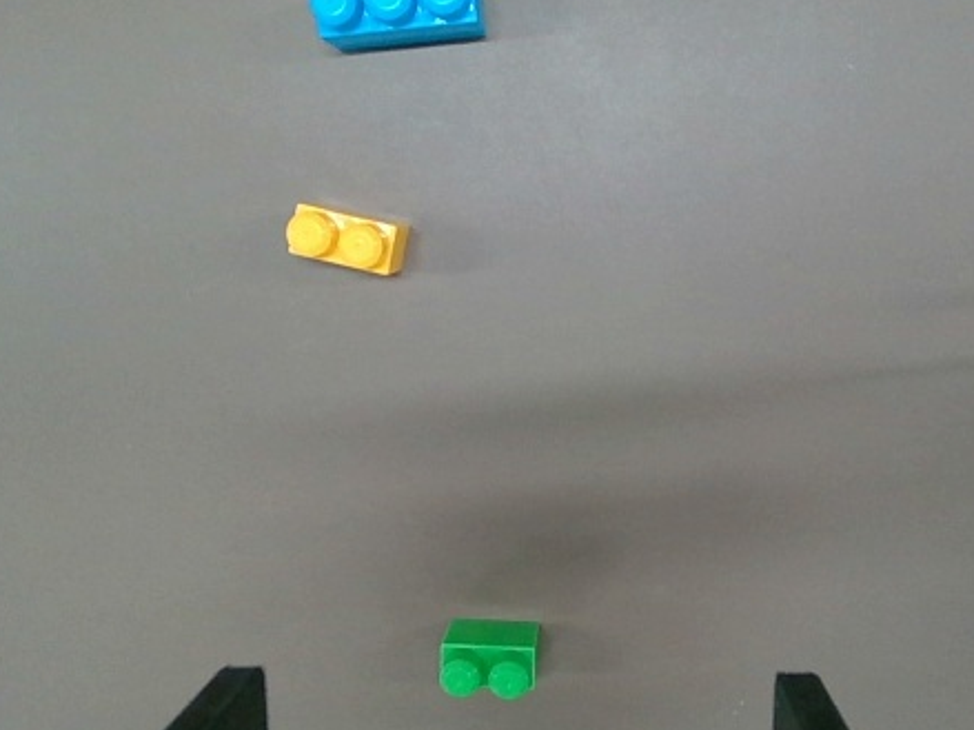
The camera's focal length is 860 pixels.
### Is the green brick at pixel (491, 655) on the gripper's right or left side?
left

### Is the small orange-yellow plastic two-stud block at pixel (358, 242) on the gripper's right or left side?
left

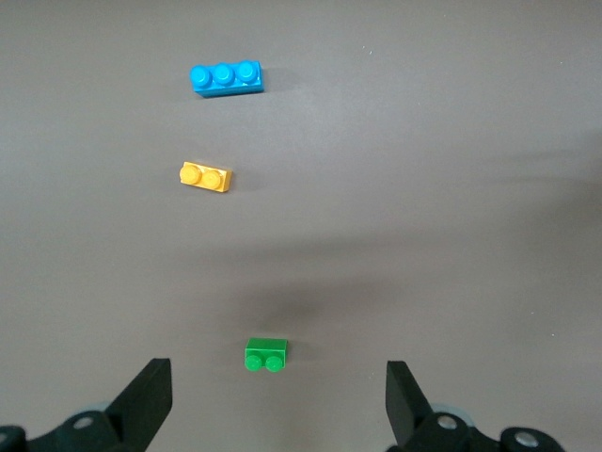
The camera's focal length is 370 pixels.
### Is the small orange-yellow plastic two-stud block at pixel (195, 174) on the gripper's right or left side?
left

